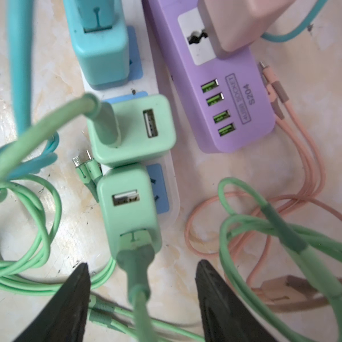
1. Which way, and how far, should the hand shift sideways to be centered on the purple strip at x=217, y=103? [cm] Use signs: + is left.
-5.5
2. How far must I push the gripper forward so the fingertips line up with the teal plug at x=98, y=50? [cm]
3.9
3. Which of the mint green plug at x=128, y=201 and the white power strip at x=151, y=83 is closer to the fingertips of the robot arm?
mint green plug
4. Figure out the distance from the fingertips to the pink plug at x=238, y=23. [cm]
12.9
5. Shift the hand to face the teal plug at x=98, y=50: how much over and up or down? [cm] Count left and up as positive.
(1.9, 9.1)
